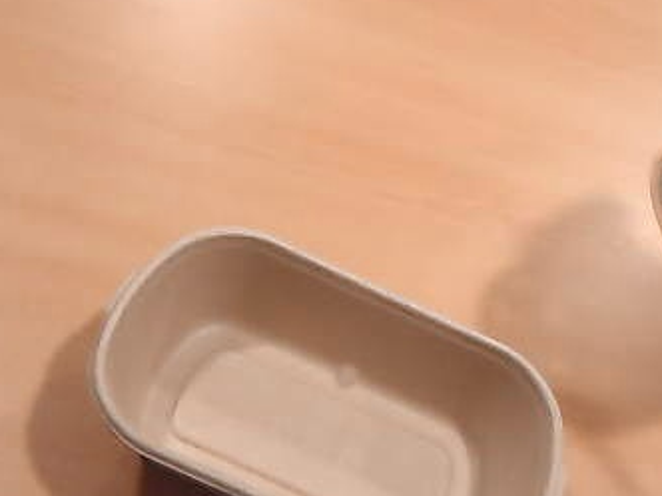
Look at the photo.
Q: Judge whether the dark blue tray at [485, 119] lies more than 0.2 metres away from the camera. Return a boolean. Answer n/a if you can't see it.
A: n/a
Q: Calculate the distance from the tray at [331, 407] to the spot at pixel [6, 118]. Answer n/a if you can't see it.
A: 0.22 metres.
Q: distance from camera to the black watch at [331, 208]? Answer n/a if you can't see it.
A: n/a
